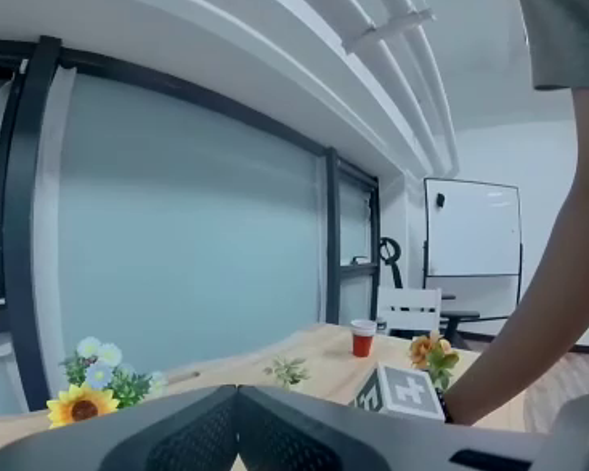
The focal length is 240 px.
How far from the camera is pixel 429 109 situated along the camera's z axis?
1607mm

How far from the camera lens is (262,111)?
1217 millimetres

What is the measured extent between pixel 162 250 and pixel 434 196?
90.45 inches

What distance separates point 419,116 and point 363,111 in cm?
44.6

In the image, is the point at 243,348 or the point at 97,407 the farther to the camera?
the point at 243,348

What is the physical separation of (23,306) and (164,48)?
95.4 cm

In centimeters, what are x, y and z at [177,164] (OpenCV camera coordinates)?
(-47.0, -30.9, 90.9)

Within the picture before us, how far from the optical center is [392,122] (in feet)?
5.73

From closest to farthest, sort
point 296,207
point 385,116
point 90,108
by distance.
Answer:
point 90,108
point 296,207
point 385,116

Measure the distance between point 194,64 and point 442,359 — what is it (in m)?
1.18

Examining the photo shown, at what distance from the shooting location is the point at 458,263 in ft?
6.83

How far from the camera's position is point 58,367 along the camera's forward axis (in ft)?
1.54

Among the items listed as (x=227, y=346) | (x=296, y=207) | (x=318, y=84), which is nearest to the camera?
(x=227, y=346)

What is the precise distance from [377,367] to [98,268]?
850mm

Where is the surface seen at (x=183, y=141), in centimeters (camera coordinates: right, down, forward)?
(-45.4, -41.5, 93.6)

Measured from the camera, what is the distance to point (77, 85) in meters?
0.58

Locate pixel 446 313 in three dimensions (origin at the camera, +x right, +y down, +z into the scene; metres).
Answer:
(0.895, 0.418, 1.287)

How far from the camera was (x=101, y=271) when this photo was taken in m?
0.65

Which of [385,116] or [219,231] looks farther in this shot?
[385,116]

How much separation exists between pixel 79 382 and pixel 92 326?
1.721 ft

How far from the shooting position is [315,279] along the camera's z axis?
5.338 ft

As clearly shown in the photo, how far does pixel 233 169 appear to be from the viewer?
114.3cm

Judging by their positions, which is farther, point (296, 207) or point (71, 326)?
point (296, 207)
